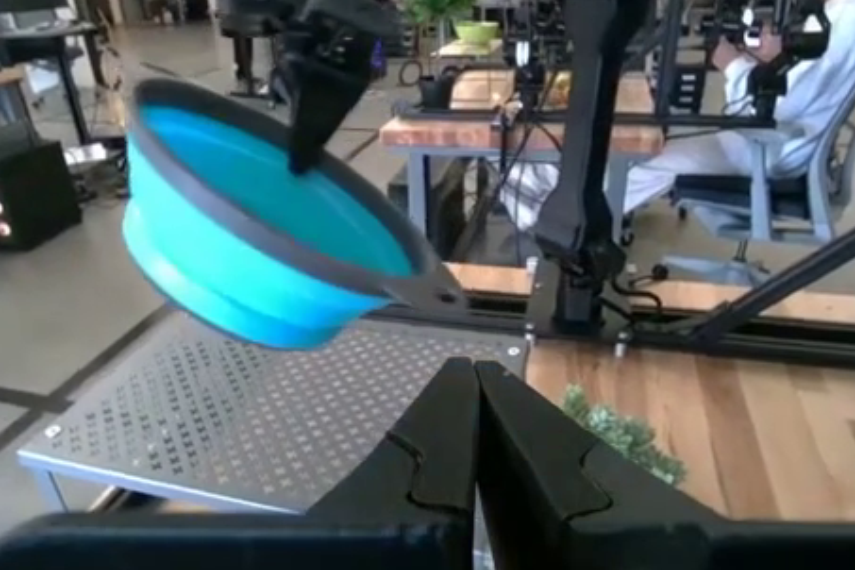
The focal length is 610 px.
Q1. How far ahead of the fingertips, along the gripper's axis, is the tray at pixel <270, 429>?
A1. 27.1 centimeters.

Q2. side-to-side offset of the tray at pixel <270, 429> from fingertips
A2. 11.2 centimeters left.

